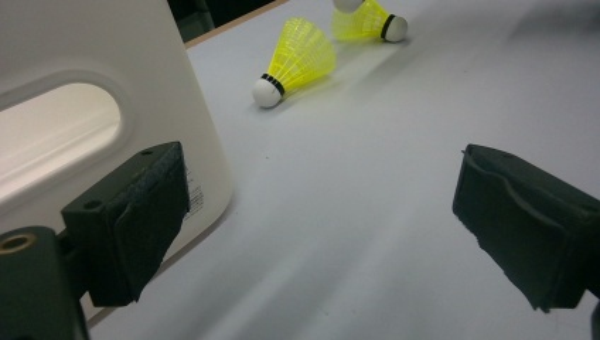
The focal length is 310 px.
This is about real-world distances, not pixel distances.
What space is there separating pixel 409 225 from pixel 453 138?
8.7 cm

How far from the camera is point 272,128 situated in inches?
10.48

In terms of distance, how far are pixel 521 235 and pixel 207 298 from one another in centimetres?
14.2

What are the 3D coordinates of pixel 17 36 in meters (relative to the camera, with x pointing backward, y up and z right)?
(-0.100, 0.044, -0.092)

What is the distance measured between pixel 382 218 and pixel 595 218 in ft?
0.397

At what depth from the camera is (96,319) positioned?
15.9 centimetres

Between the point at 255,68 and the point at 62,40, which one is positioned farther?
the point at 255,68

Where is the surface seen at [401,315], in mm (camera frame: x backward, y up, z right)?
(-137, -65, 45)

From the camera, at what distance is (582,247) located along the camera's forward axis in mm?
61

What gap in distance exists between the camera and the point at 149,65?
5.31 inches

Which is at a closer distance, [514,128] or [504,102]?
[514,128]

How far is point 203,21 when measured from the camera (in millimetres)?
1761

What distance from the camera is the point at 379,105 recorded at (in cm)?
26.5

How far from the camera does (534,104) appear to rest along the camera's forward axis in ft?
0.763

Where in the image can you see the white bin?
(64, 91)

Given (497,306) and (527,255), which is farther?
(497,306)

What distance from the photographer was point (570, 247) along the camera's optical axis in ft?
0.200

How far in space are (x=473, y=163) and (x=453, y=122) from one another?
165 millimetres
